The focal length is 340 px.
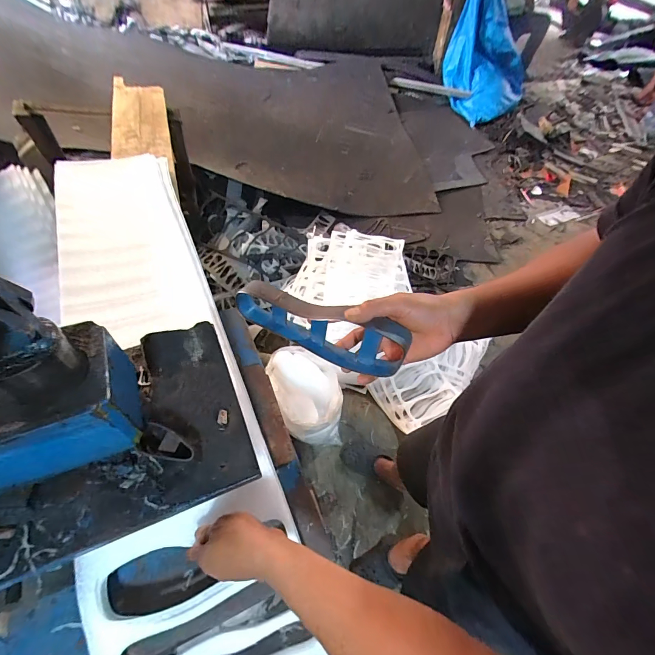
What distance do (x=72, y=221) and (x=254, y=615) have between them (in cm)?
90.6

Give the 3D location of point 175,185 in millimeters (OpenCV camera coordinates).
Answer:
(-428, -401, 955)

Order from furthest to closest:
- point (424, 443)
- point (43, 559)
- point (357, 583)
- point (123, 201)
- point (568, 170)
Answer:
point (568, 170)
point (123, 201)
point (424, 443)
point (43, 559)
point (357, 583)

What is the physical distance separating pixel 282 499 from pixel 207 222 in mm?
1461

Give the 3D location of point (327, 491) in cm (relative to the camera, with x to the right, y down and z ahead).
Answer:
(-0.1, 58.5, 120.9)

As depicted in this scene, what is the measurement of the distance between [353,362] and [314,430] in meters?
0.68

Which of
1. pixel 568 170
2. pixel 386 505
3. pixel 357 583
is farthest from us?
pixel 568 170

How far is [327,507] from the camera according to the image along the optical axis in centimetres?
118.6

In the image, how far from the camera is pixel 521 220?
203.4 centimetres

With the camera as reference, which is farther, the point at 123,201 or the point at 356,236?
the point at 356,236

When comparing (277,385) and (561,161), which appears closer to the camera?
(277,385)

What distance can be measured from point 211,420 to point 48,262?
1407 mm

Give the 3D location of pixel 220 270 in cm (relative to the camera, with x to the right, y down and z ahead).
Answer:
(-47.3, -25.1, 149.9)

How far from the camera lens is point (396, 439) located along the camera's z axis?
131.6 centimetres

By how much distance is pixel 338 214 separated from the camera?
1.92 metres

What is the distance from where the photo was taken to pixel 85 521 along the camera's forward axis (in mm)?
386

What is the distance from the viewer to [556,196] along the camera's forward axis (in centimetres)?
218.7

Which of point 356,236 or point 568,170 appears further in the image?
point 568,170

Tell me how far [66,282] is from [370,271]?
1.07 meters

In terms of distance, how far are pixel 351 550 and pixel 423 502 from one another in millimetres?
508

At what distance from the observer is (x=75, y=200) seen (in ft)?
2.84

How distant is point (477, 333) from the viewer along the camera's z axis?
1.340 ft

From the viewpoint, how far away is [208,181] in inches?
63.57
